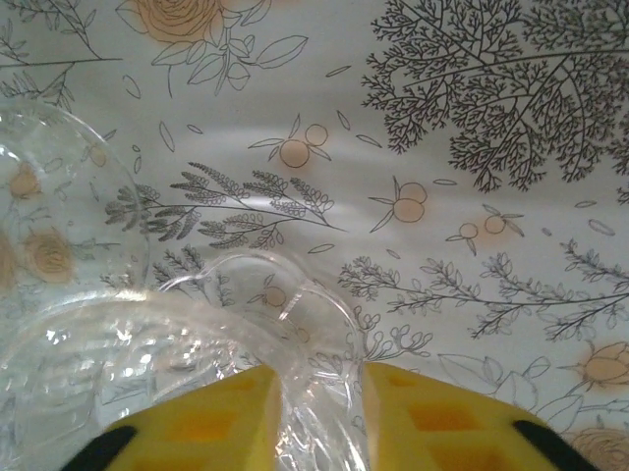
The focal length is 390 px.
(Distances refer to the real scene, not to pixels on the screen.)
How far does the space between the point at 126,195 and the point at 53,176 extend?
0.040 meters

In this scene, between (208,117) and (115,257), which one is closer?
(208,117)

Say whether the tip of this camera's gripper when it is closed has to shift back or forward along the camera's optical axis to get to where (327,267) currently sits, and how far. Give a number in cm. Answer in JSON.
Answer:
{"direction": "forward", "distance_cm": 6.2}

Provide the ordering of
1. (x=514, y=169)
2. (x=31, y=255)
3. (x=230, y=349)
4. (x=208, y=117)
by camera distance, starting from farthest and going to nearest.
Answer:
(x=31, y=255), (x=230, y=349), (x=208, y=117), (x=514, y=169)

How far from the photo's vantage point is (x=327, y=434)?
0.574 ft

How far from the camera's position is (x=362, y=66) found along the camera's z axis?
133mm

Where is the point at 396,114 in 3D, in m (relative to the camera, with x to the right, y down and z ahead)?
(0.028, -0.043, 0.135)

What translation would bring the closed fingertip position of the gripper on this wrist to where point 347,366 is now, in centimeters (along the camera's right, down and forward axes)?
(1.2, 2.1, 7.1)

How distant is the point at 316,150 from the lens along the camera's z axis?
0.145 m

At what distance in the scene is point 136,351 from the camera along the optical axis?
0.182 m

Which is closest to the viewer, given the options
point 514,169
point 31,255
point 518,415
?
point 518,415

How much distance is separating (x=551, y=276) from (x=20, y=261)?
245mm

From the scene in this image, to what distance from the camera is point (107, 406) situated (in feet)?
0.640

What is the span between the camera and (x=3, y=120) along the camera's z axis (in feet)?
0.581

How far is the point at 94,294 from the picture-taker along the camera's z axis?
189 mm

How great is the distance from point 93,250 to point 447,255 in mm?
161

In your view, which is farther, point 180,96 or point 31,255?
point 31,255

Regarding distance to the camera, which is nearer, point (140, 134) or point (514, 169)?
point (514, 169)

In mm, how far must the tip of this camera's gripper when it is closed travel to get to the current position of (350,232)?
68

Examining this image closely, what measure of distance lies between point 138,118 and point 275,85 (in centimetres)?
6.2

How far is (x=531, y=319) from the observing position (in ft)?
0.460

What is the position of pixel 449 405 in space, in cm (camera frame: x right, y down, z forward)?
(2.5, 3.2, 7.1)

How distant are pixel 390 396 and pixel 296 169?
0.096m

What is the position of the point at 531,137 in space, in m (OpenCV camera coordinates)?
(0.071, -0.032, 0.126)

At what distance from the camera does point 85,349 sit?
189 millimetres

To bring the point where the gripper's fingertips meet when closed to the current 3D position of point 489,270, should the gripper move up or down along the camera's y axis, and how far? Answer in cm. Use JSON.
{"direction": "up", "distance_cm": 2.3}

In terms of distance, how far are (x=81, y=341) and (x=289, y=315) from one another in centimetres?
11.0
